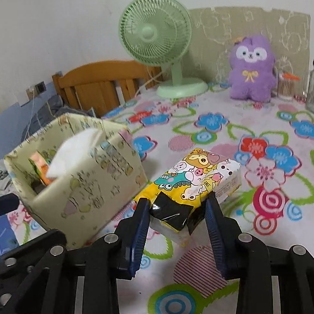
If I'm looking through this camera, how far away is point (114,209)?
(A) 34.1cm
(B) 23.0cm
-> B
Please compute the straight-line distance between point (25,153) and the floral tablecloth at (313,221).
(A) 88.6cm
(B) 46.0cm
-> B
Range to the floral tablecloth at (313,221)?
(A) 15.6cm
(B) 7.1cm
-> A
depth from camera for point (25,153)
(A) 100.9cm
(B) 52.9cm
(C) 27.7cm
(D) 14.5cm
-> C
Given point (259,38) and the yellow cartoon tissue pack at (194,182), return the one closer to the camera.
(A) the yellow cartoon tissue pack at (194,182)
(B) point (259,38)
-> A
Distance of point (259,38) relative to the yellow cartoon tissue pack at (194,182)?
(A) 54.0cm
(B) 27.3cm
-> A
